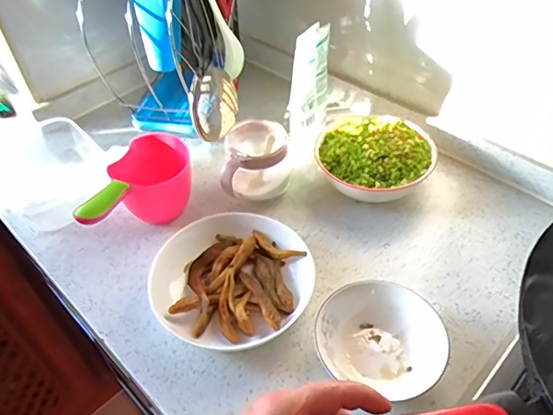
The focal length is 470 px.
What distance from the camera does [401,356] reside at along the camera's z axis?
52.6 centimetres

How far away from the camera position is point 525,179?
2.248 feet

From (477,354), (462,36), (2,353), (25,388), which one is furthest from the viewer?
(25,388)

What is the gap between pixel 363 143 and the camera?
67.8 centimetres

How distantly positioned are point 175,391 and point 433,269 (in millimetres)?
350

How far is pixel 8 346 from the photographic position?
3.081 feet

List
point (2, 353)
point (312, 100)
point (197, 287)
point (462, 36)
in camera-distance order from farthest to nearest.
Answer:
point (2, 353), point (312, 100), point (462, 36), point (197, 287)

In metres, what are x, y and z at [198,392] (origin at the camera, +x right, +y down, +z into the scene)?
(-0.086, 0.204, 0.521)

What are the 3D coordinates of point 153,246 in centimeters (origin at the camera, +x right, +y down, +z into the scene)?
(-17.2, 5.5, 66.4)

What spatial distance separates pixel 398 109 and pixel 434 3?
18.0 centimetres

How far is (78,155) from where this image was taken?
81.8cm

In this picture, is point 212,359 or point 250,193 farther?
point 250,193

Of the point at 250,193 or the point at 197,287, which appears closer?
the point at 197,287

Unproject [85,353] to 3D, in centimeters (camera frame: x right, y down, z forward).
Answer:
(-44.4, 33.8, 109.7)

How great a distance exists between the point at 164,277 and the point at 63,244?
189 millimetres

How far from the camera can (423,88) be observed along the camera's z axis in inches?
35.04

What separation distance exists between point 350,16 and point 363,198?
0.582 meters

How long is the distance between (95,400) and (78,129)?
735 millimetres

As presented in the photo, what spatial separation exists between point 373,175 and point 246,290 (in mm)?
236

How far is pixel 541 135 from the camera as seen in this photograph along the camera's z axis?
25.36 inches

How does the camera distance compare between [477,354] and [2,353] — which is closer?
[477,354]

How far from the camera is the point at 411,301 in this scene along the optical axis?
54.1 centimetres

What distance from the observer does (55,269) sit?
638mm
